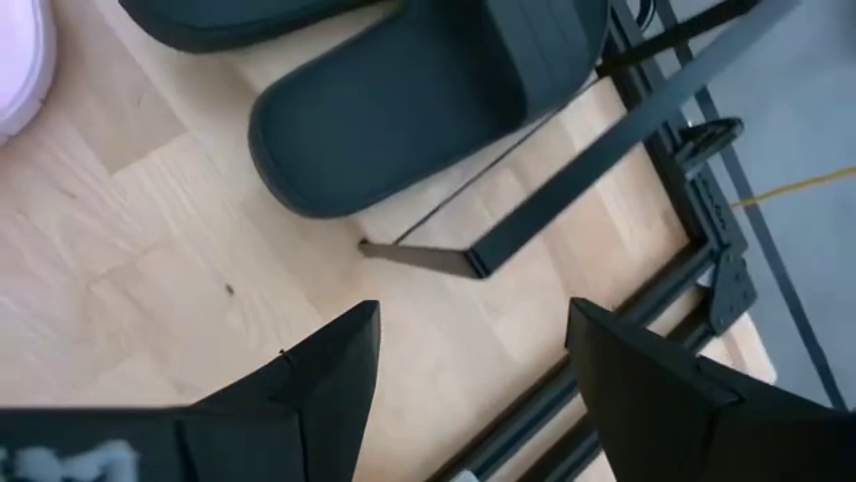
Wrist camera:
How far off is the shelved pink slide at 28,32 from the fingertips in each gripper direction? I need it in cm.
left 20.8 cm, up 7.8 cm, forward 13.9 cm
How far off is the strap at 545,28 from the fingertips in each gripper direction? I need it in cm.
right 5.0 cm, up 8.1 cm, forward 15.5 cm
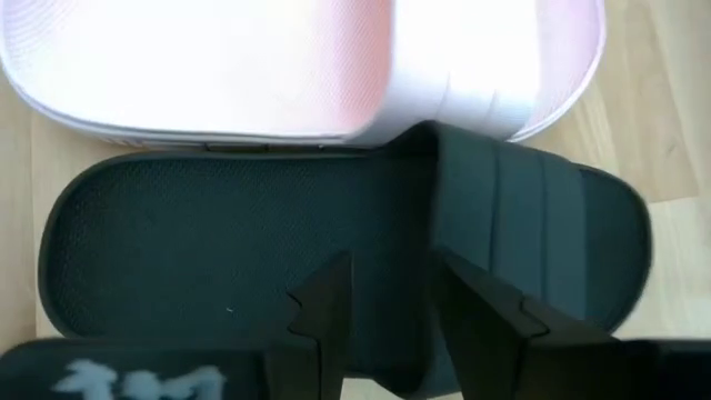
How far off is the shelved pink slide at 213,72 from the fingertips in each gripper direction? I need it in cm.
left 6.7 cm, up 5.4 cm, forward 5.7 cm
